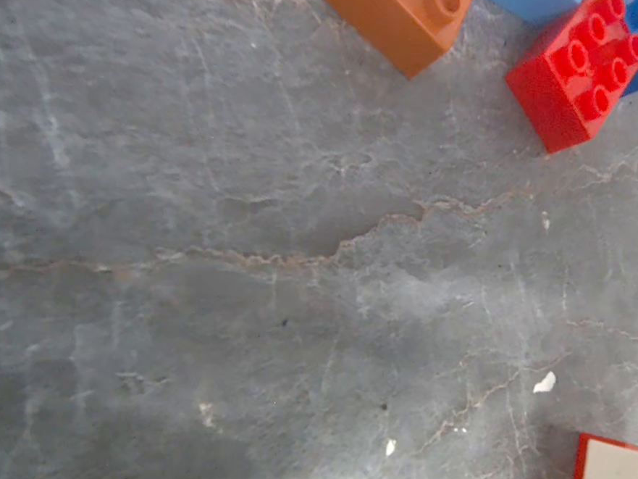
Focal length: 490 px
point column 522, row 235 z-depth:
15.7 cm
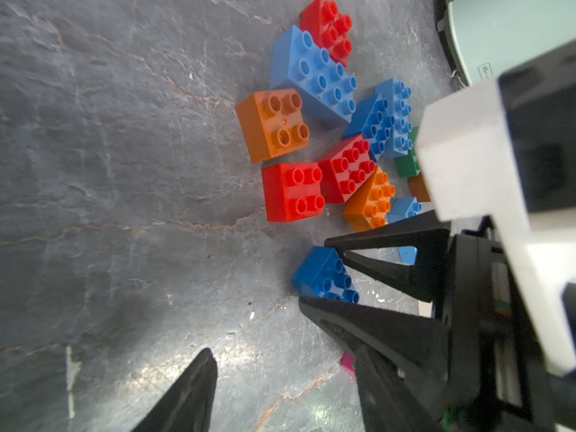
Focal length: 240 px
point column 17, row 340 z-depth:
8.0 cm
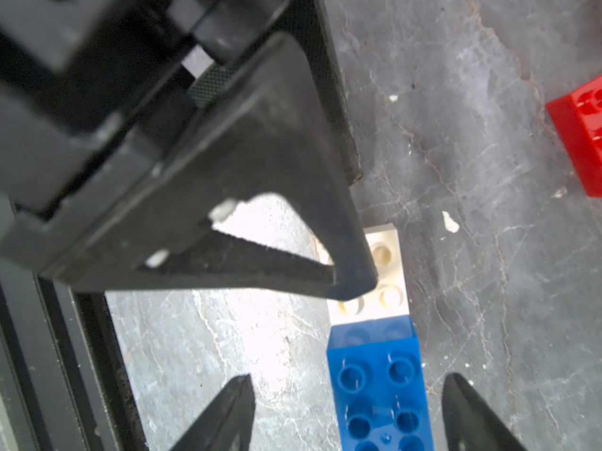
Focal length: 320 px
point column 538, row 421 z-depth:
15.2 cm
